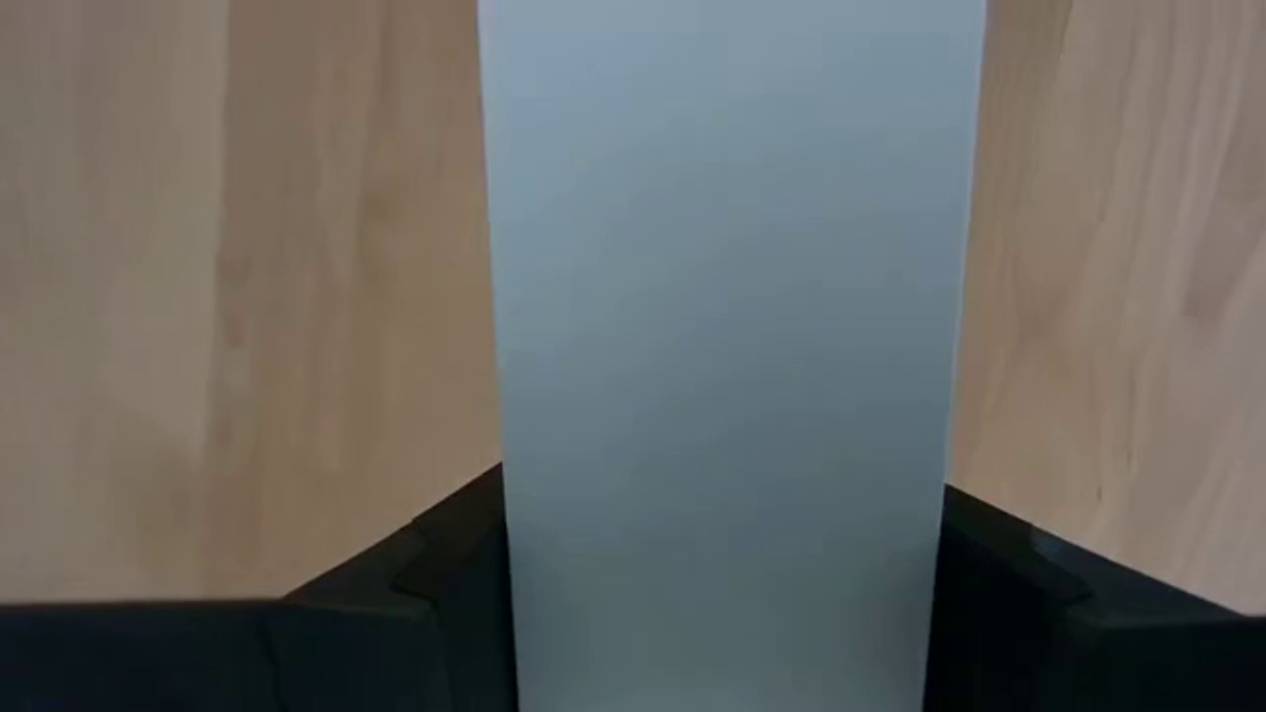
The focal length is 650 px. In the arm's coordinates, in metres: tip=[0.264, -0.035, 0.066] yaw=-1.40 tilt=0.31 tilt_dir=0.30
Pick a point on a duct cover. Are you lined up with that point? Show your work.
Duct cover: at (732, 337)
Going straight down, the gripper lands at: (700, 468)
Error right in the image ~ 0.001 m
Error up in the image ~ 0.023 m
Image right, in the arm's axes = (cos(yaw), sin(yaw)) = (cos(-1.40), sin(-1.40)) = (0.170, -0.985)
Image up, in the arm's axes = (-sin(yaw), cos(yaw)) = (0.985, 0.170)
Move = error right * image right + error up * image up = 0.001 * (0.170, -0.985) + 0.023 * (0.985, 0.170) = (0.023, 0.003) m
New position = tip + move = (0.264, -0.035) + (0.023, 0.003) = (0.287, -0.032) m
Length of the move = sqrt(0.023**2 + 0.003**2) = 0.023 m
Lined up (within 0.02 m)? 0.023 >= 0.02, so no
